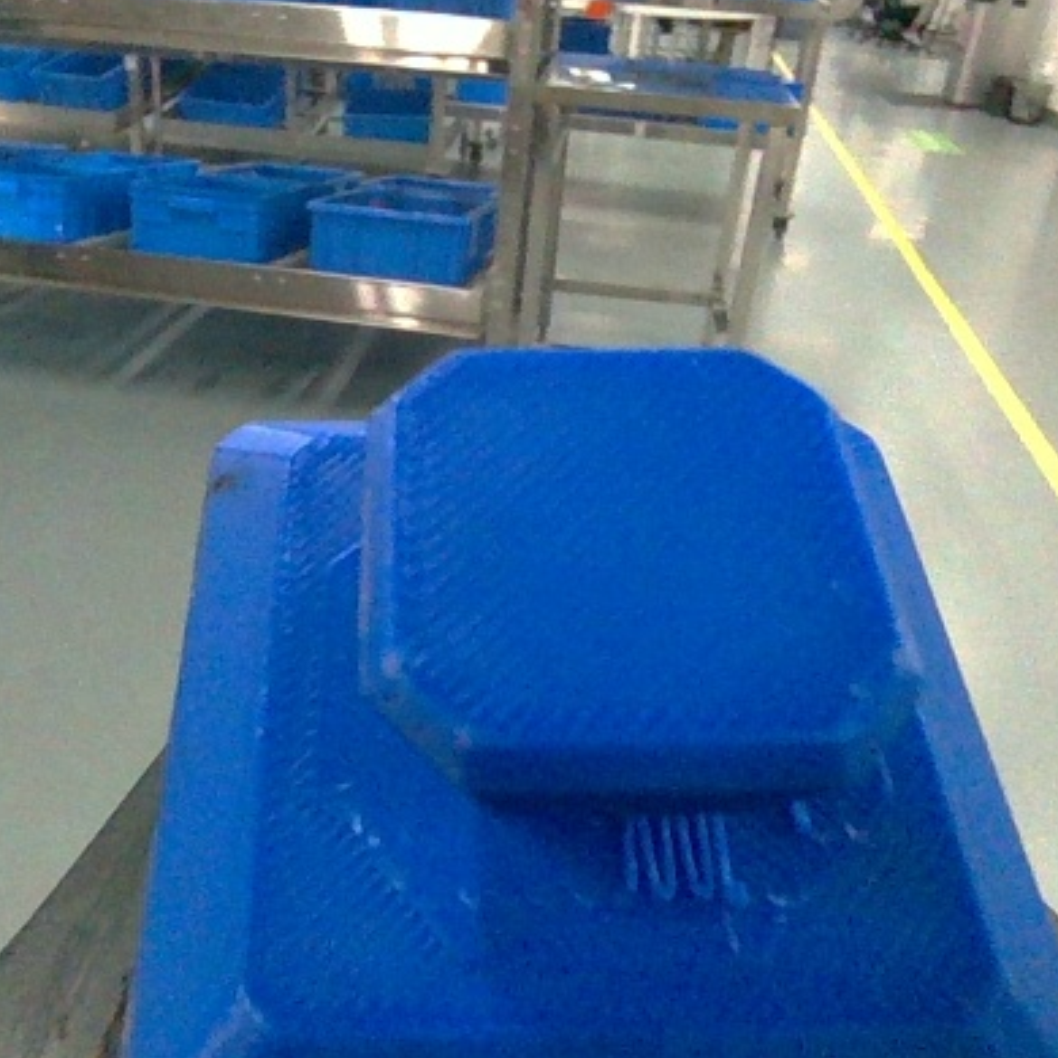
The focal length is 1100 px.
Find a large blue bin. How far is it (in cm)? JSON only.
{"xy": [660, 858], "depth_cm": 6.1}
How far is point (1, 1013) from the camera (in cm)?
6.3
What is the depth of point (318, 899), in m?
0.06
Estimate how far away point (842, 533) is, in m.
0.06
